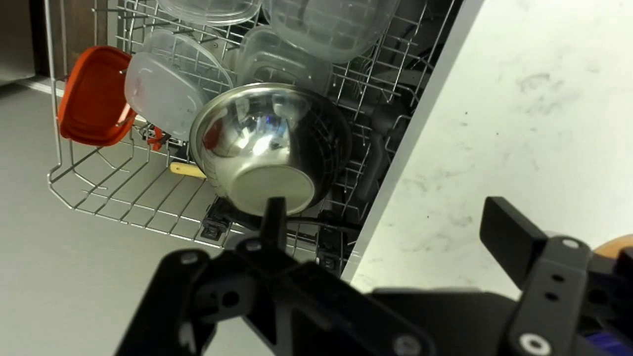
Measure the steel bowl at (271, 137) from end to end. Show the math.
Actual size ≈ 24.1 cm
Edge pixels: (205, 105), (330, 184)
Size in pixels = √((330 − 205)² + (184 − 105)²) = 148 px
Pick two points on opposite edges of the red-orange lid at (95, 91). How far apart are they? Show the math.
Actual size ≈ 16.5 cm
Edge pixels: (95, 46), (95, 145)
Size in pixels = 145 − 46 = 99 px
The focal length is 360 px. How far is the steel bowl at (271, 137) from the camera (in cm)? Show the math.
Distance from the camera = focal length × actual size / size in pixels = 360 × 24.1 / 148 = 58.6 cm
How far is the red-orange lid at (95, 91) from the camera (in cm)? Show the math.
Distance from the camera = focal length × actual size / size in pixels = 360 × 16.5 / 99 = 60.0 cm
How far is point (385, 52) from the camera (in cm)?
60.9
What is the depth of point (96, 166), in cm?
69.8
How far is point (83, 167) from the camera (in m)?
0.687
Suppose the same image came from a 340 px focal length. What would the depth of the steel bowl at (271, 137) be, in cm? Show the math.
Distance from the camera = focal length × actual size / size in pixels = 340 × 24.1 / 148 = 55.4 cm
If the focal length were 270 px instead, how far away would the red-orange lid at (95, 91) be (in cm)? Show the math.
Distance from the camera = focal length × actual size / size in pixels = 270 × 16.5 / 99 = 45.0 cm
